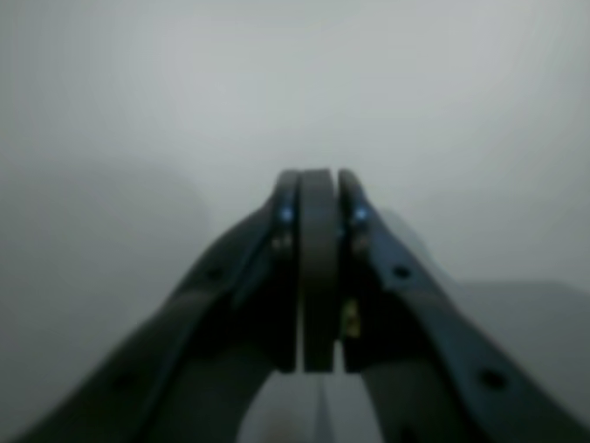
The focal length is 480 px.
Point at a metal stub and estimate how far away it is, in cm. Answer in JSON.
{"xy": [318, 209], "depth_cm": 10.2}
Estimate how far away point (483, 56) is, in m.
0.149
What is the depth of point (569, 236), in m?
0.151
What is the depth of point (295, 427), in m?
0.159
